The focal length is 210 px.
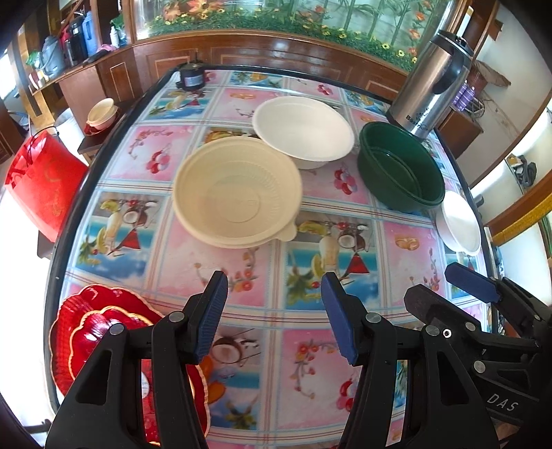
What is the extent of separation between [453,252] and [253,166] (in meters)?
0.380

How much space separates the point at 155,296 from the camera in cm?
20.2

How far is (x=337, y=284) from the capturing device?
0.102 metres

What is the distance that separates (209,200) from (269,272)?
116mm

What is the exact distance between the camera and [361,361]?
60 millimetres

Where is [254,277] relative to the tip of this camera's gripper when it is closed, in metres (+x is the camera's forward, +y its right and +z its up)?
(0.100, -0.021, -0.022)

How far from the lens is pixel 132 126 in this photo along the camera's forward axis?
311mm

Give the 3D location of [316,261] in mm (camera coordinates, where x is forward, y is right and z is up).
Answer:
(248, 51, -43)

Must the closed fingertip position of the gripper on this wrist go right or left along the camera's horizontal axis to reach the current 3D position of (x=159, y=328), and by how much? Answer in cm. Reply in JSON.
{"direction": "left", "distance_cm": 4.4}

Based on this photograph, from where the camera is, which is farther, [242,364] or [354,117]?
[354,117]

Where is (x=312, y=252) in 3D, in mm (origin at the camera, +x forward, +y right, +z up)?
(252, 46, -32)

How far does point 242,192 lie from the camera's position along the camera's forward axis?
0.886 ft

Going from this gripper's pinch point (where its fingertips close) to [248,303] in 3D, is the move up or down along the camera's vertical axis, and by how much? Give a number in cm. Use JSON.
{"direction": "down", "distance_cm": 4.7}

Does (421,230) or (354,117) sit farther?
(354,117)

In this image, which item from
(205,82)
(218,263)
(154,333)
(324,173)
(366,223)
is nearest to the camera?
(154,333)

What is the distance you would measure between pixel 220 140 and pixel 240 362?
25.7cm

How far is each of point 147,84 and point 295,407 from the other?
1568 mm

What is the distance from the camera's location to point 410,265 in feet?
0.862

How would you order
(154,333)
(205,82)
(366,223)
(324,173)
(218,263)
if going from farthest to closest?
1. (205,82)
2. (324,173)
3. (366,223)
4. (218,263)
5. (154,333)

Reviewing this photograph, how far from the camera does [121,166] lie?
0.270 meters

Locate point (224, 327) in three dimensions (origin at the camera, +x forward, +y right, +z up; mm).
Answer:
(201, -51, -106)

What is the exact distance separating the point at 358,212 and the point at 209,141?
9.95 inches

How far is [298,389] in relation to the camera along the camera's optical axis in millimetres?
179

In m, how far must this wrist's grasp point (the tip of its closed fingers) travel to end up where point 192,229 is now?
0.104

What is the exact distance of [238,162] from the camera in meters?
0.271

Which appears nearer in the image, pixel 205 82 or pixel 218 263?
pixel 218 263

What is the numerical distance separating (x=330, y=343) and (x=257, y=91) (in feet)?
1.547
